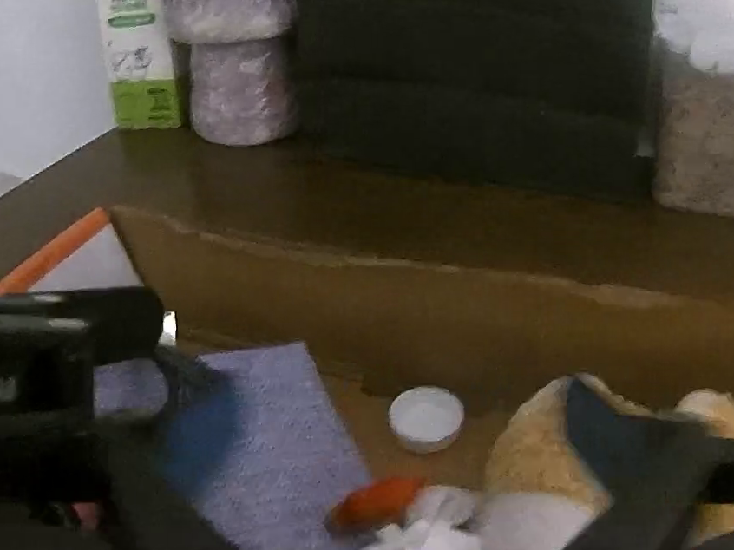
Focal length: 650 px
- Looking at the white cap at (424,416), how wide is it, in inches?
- 1.3 inches
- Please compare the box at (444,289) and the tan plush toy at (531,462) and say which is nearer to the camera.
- The tan plush toy
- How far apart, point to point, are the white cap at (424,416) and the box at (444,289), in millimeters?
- 55 millimeters
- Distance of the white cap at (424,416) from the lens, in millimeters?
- 262 millimeters
